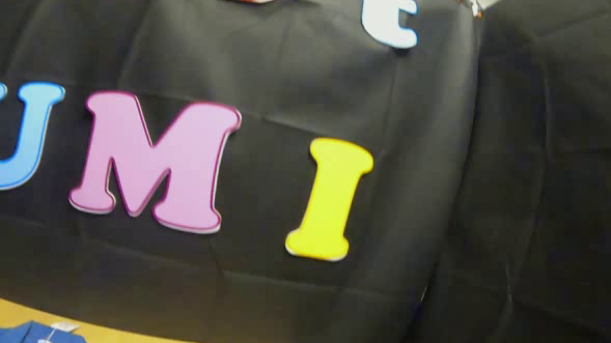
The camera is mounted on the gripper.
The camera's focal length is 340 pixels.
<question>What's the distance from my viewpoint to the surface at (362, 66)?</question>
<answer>The surface at (362, 66) sits about 832 millimetres away.</answer>
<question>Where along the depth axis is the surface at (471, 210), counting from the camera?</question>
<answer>853 millimetres from the camera.</answer>
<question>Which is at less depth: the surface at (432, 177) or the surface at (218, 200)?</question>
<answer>Going with the surface at (218, 200).</answer>
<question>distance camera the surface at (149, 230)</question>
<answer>The camera is 670 millimetres from the surface at (149, 230).</answer>
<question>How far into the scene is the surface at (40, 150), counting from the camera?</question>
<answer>Somewhere near 603 millimetres.</answer>
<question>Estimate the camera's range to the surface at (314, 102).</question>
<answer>I'd say 788 millimetres.</answer>
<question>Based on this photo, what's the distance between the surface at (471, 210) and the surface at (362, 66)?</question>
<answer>Somewhere around 527 millimetres.</answer>
